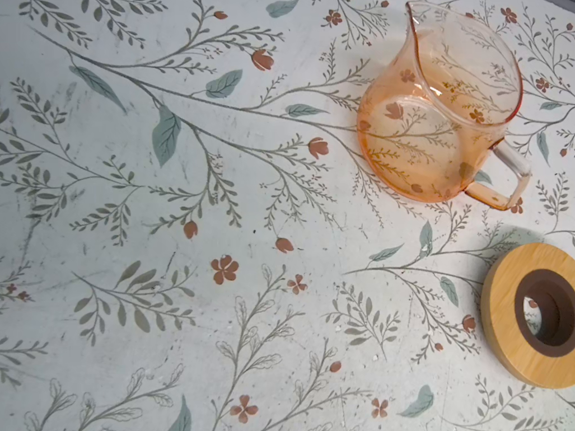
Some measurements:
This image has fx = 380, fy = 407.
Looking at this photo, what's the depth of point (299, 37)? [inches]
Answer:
About 12.4 in.
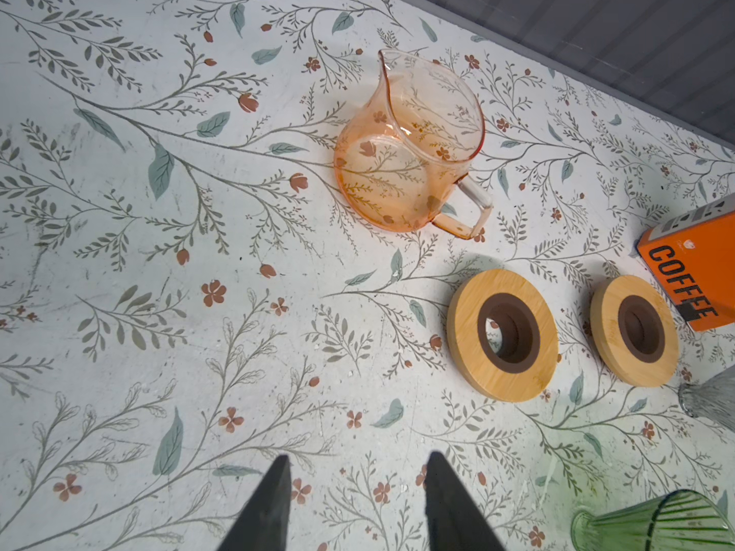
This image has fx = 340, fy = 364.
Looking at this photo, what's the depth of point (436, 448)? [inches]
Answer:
About 10.3 in.
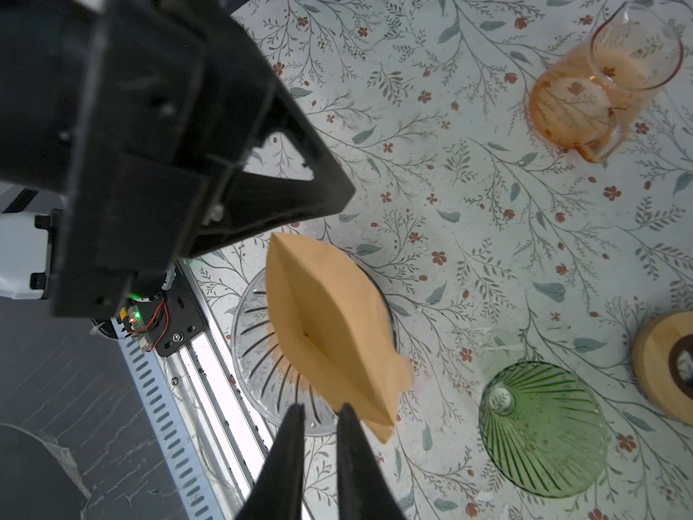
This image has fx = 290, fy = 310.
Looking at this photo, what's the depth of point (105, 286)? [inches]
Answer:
About 2.4 in.
